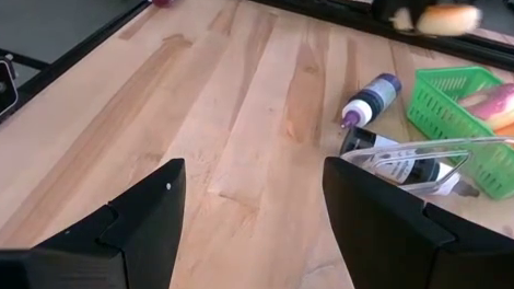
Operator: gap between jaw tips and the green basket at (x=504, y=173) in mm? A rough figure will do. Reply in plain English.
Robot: The fingertips are 299 millimetres from the green basket.
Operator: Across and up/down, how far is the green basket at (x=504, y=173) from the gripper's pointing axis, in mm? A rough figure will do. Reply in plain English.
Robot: It's 226 millimetres right and 97 millimetres down in the gripper's frame.
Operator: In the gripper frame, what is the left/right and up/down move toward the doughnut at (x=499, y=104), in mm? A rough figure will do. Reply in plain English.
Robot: To line the gripper up with the doughnut at (x=499, y=104) in its own frame, it should move 247 millimetres right and 53 millimetres down.
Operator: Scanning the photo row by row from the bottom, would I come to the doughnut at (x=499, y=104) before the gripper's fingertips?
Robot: No.
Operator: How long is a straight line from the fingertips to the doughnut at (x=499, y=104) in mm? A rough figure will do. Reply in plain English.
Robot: 337 millimetres in a straight line.
